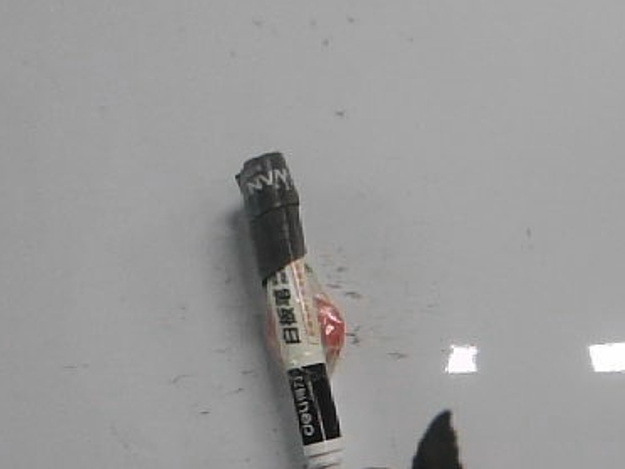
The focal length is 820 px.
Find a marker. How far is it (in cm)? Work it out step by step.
Location: (296, 298)
Opposite edges: (261, 157), (340, 456)
Size in the image = √((340 - 261)² + (456 - 157)²) = 309 px
Real size ≈ 11.4 cm
Distance from the camera = focal length × real size / size in the image = 820 × 11.4 / 309 = 30.3 cm
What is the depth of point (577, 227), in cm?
33.3
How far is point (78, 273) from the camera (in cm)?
32.7
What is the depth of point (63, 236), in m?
0.33
